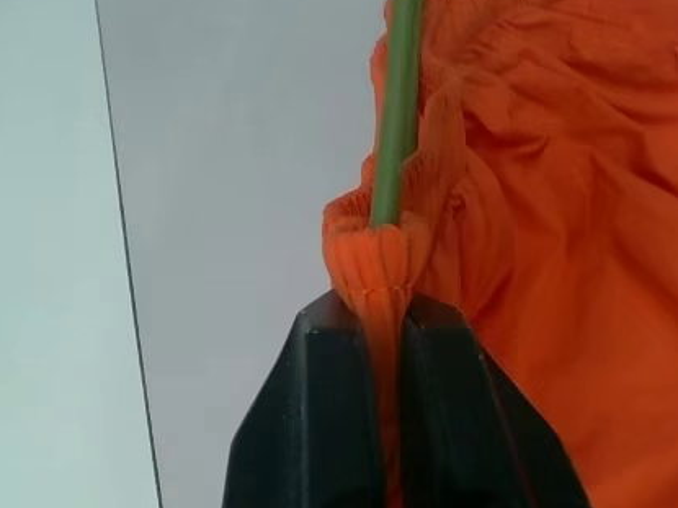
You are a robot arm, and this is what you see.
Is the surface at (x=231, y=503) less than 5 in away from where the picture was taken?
Yep.
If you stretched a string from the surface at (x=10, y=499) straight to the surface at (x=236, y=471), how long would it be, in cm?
Around 31.8 cm.
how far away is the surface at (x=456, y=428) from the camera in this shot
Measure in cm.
Around 6.6 cm.
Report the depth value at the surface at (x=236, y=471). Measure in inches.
Around 2.5 in.
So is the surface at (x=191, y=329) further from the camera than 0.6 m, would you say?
Nope.
